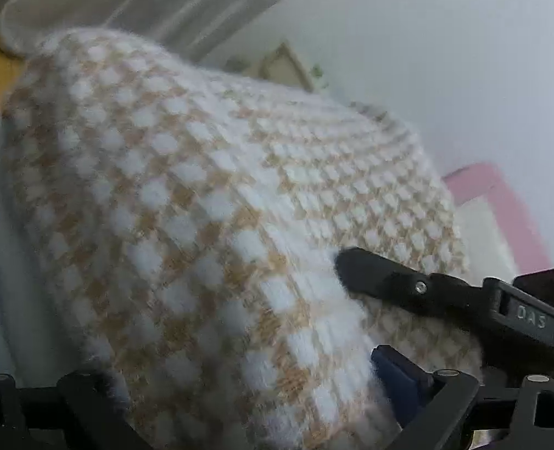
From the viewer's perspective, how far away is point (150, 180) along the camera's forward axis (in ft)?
0.351

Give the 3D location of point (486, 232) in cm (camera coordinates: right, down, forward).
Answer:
(83.3, 2.1, 148.2)

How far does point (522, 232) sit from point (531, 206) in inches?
4.68

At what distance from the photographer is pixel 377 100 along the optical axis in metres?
1.643

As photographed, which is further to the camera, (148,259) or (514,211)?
(514,211)

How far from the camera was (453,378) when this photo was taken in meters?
0.094

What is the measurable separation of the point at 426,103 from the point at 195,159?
1673mm

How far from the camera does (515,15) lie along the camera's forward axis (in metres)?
1.376

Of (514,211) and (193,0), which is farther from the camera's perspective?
(514,211)

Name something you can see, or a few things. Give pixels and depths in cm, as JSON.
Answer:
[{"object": "sweater", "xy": [213, 246], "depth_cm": 10.1}]

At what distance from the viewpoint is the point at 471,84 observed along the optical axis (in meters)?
1.491

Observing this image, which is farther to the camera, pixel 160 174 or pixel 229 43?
pixel 229 43

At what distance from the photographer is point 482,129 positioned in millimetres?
1498

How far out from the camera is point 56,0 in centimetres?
85.9

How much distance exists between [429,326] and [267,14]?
1452 millimetres

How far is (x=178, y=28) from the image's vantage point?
1.148 meters

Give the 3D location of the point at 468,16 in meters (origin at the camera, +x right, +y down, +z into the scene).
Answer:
(0.809, -0.900, 1.439)

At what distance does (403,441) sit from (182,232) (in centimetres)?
7.2
